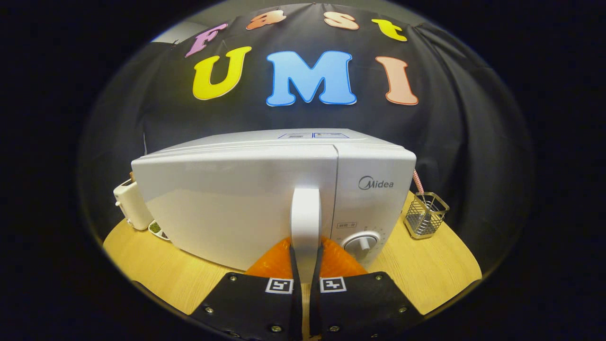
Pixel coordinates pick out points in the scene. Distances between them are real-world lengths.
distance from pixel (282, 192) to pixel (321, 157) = 1.7 inches
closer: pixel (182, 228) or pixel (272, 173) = Pixel (272, 173)
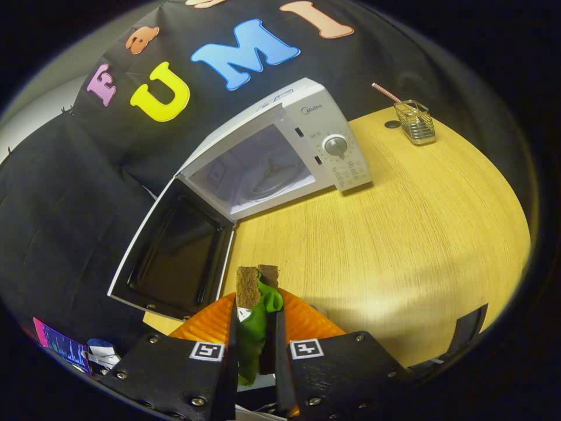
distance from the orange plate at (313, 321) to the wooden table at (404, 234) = 10.7 inches
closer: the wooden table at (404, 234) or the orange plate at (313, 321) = The orange plate
